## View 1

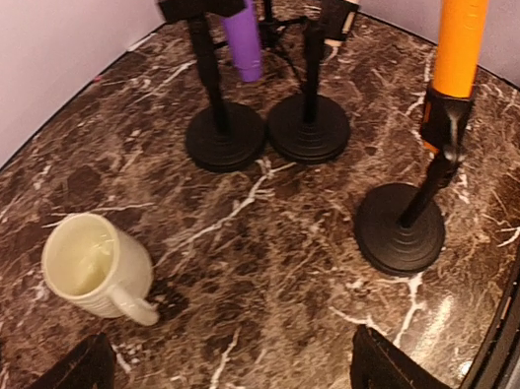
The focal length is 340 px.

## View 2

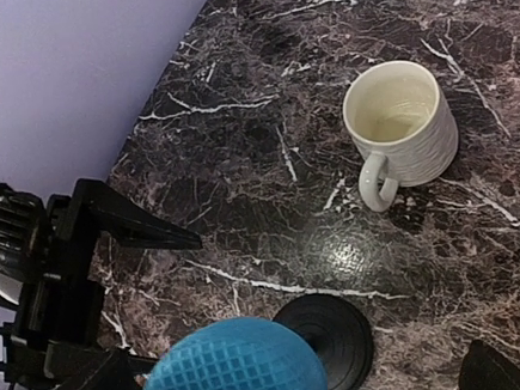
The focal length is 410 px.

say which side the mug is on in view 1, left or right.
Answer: left
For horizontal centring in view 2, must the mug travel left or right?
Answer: left
